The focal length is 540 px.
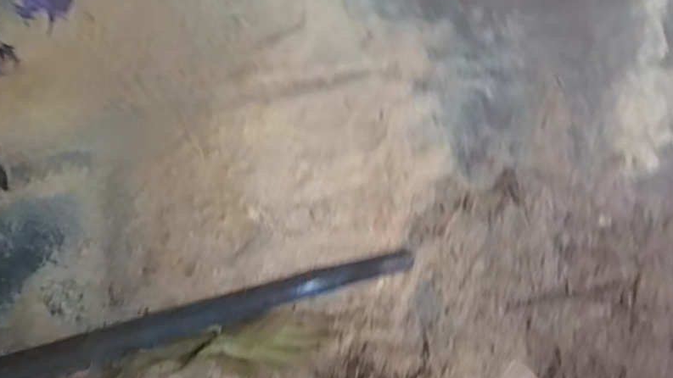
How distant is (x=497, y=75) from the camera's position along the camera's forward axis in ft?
4.826

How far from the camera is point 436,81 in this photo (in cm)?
145.0

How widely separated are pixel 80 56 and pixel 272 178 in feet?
1.996

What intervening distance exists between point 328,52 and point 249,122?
293 millimetres

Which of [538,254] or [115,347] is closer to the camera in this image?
[115,347]

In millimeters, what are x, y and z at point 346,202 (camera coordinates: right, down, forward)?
(23, 32, 1331)

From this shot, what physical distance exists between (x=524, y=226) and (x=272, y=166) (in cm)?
63.3

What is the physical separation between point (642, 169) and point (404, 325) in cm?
74.5

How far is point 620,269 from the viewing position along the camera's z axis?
131.8 centimetres

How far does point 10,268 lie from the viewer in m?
1.216

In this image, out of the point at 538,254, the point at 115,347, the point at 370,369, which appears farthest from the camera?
the point at 538,254

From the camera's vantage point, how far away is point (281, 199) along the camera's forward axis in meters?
1.313

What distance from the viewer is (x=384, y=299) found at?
1258 mm

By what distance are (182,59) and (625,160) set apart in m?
1.192

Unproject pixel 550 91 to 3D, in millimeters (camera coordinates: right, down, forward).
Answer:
(572, -264, 1462)

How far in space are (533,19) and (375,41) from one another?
465 millimetres

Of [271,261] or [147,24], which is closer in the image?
[271,261]

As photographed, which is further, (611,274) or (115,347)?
(611,274)

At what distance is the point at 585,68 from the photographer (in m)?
1.497

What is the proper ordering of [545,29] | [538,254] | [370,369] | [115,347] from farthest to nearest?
[545,29] > [538,254] > [370,369] > [115,347]

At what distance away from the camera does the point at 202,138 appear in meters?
1.330

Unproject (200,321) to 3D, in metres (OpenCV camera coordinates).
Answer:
(-0.160, 0.155, 0.636)

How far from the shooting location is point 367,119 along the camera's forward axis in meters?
1.383
